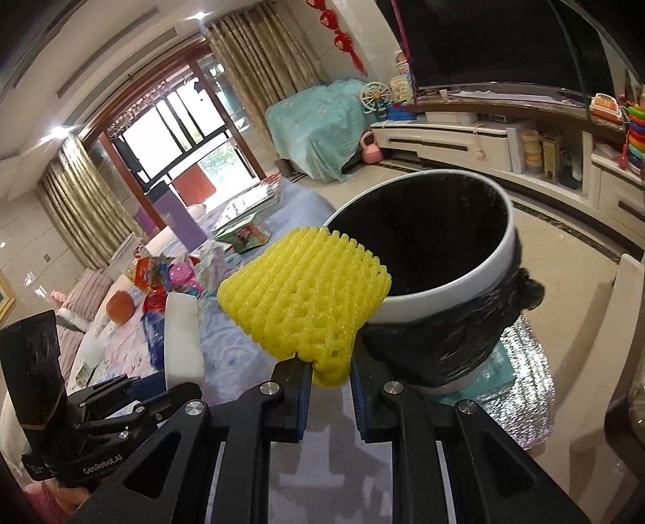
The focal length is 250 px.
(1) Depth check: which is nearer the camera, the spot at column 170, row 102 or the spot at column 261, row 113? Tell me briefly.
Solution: the spot at column 261, row 113
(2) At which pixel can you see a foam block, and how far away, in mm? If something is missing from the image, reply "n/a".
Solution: column 182, row 339, 150 millimeters
